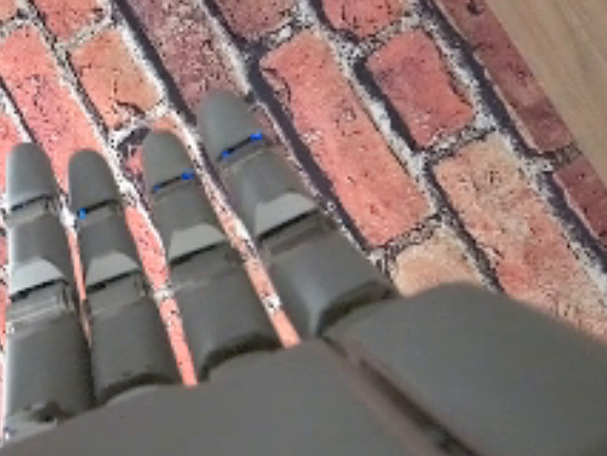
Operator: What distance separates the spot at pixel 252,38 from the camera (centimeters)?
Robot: 59.2 centimeters
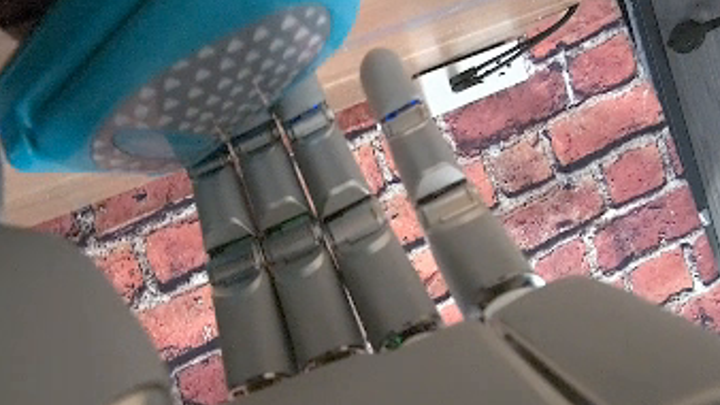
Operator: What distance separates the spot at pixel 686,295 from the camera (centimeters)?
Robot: 72.4 centimeters
